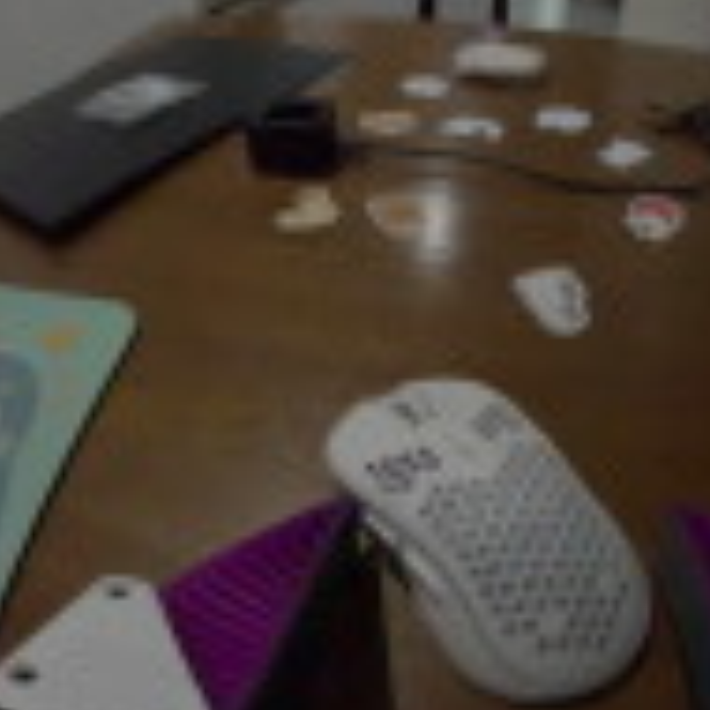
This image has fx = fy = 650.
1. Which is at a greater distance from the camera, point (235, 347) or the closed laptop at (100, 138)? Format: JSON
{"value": "closed laptop at (100, 138)"}
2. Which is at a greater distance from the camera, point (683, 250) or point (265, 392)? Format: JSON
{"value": "point (683, 250)"}
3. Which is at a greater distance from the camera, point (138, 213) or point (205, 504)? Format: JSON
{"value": "point (138, 213)"}
